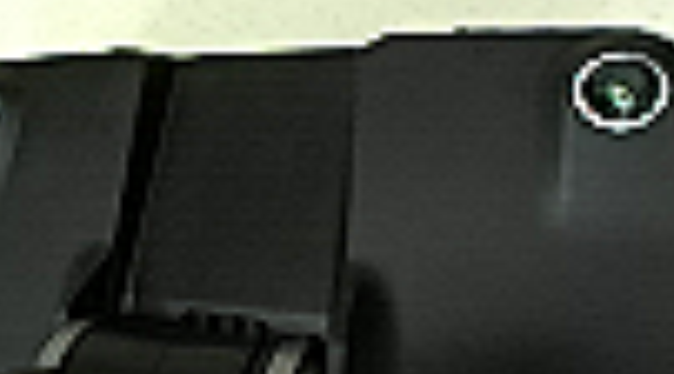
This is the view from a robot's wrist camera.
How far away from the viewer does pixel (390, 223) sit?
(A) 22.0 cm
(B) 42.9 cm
B
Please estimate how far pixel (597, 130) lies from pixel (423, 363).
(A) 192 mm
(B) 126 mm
A
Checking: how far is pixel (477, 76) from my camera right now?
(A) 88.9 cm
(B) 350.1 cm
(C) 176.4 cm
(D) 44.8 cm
D
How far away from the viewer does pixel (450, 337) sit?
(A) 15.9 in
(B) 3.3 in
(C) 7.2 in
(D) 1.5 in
A
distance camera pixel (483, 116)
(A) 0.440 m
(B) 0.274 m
A
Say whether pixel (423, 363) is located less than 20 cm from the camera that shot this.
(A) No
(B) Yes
A
